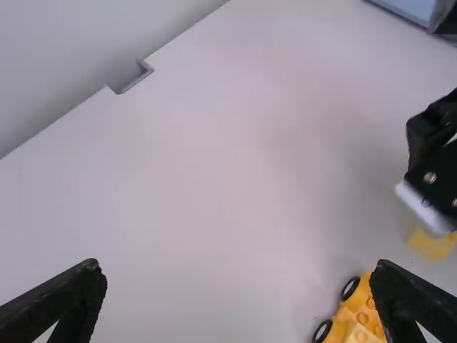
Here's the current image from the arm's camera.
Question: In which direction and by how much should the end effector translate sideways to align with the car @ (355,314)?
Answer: 105 mm to the right

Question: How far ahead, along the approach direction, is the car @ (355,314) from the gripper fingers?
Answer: 94 mm

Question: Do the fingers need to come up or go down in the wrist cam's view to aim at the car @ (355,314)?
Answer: down

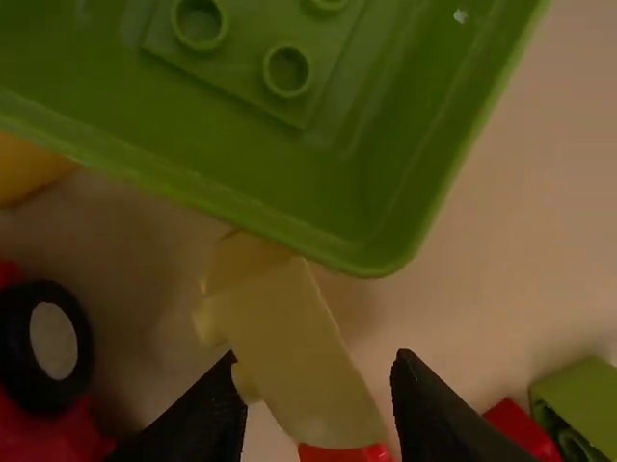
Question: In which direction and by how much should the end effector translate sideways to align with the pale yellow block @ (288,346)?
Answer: 6 mm to the left

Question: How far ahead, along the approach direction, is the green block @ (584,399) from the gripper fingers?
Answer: 16 mm

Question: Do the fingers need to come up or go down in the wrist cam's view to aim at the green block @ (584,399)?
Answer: down

